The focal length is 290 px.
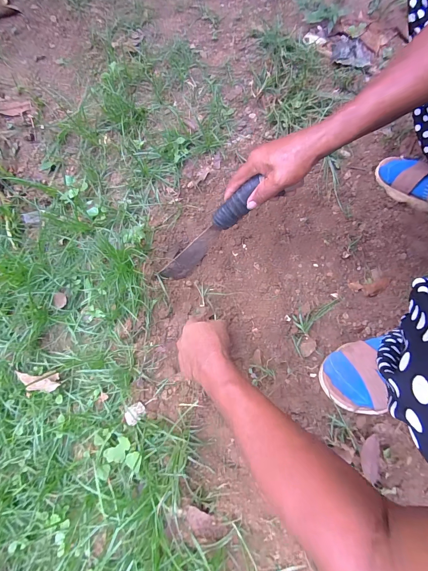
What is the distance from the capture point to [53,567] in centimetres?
47.3

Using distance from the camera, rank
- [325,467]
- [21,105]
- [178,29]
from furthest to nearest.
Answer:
[178,29] → [21,105] → [325,467]

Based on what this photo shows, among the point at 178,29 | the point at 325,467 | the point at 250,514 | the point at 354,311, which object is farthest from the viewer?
the point at 178,29

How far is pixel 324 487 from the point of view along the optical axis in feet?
0.774

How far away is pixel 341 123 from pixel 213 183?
275 mm

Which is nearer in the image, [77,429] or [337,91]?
[77,429]

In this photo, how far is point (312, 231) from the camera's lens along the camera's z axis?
0.535 m

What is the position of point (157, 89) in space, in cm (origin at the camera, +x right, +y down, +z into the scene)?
(-12.3, -43.6, 58.2)

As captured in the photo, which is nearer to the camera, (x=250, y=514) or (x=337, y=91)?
(x=250, y=514)

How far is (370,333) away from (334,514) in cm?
34.1

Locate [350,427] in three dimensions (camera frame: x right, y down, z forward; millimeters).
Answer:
(209, 207, 465)

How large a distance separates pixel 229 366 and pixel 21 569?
42.7 centimetres

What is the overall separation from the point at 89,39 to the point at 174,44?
20.4 cm

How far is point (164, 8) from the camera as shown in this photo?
663 mm

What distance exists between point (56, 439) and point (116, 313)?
0.202 metres

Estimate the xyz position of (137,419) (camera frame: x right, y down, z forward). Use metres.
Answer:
(-0.113, 0.193, 0.467)

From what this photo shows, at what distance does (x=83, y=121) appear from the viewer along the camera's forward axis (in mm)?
560

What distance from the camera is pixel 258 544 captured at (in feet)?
1.519

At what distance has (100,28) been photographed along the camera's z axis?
0.634m

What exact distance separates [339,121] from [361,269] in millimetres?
302

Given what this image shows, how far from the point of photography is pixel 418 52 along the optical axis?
0.834 ft

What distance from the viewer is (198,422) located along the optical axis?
484 millimetres
